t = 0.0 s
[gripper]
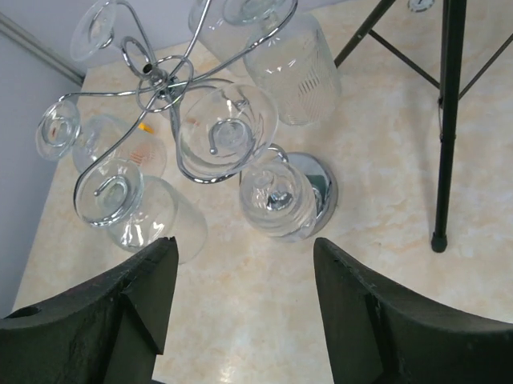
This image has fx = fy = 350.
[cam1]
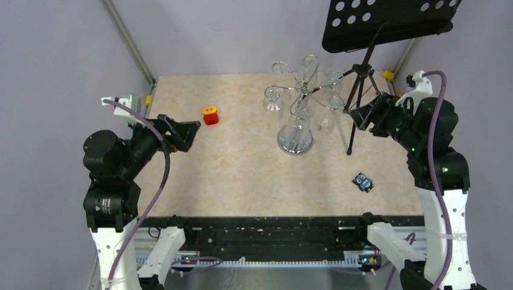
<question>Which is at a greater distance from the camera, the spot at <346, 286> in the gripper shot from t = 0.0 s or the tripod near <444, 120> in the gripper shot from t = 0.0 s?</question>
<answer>the tripod near <444, 120> in the gripper shot from t = 0.0 s</answer>
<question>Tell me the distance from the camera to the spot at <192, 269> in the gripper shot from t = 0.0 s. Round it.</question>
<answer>60 centimeters</answer>
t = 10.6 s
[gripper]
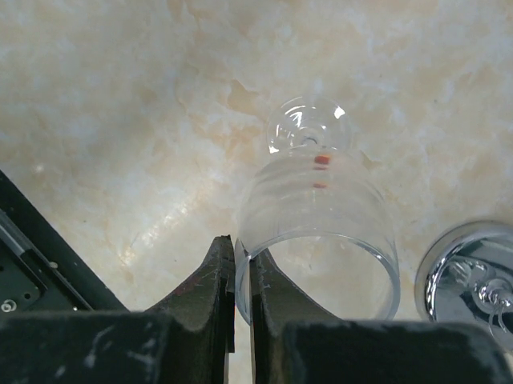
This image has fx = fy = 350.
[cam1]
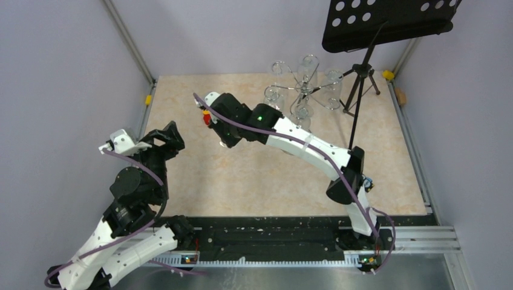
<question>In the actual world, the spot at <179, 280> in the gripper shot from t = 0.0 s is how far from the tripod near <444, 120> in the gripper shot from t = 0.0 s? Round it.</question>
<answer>47 centimeters</answer>
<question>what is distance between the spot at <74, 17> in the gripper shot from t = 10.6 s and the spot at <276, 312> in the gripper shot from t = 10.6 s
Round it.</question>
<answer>39 centimeters</answer>
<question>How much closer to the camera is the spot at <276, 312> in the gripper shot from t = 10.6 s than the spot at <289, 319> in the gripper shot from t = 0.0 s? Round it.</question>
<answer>43 centimeters</answer>
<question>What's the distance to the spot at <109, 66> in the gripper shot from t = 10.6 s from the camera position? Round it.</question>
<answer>35 centimeters</answer>
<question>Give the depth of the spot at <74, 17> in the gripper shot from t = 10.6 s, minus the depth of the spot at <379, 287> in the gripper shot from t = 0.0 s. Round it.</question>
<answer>25 centimeters</answer>
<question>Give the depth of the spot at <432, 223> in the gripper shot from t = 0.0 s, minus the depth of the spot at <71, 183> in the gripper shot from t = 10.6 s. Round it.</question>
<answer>10 centimeters</answer>
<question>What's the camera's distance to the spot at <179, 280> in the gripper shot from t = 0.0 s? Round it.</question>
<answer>61 centimeters</answer>
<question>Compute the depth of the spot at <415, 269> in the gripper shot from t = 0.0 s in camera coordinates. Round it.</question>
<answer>45 centimeters</answer>
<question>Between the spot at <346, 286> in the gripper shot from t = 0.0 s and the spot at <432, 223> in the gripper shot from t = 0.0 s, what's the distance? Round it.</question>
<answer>42 centimeters</answer>
